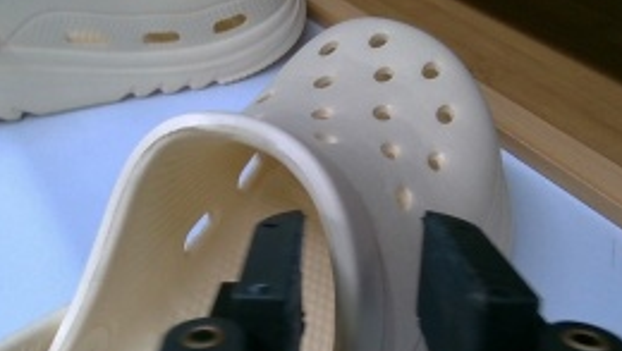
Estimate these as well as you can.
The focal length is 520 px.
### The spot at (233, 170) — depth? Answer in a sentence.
The z-distance from the camera to the spot at (233, 170) is 16.6 cm.

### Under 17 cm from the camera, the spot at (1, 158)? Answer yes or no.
No.

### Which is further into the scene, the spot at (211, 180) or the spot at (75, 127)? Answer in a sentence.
Between the spot at (75, 127) and the spot at (211, 180), the one that lies farther from the camera is the spot at (75, 127).

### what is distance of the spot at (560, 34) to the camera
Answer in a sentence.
From where the picture was taken, the spot at (560, 34) is about 29.5 cm away.

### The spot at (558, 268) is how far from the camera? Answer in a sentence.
The distance between the lens and the spot at (558, 268) is 20.2 cm.

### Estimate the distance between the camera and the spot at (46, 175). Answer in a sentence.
In this image, the depth of the spot at (46, 175) is roughly 25.7 cm.

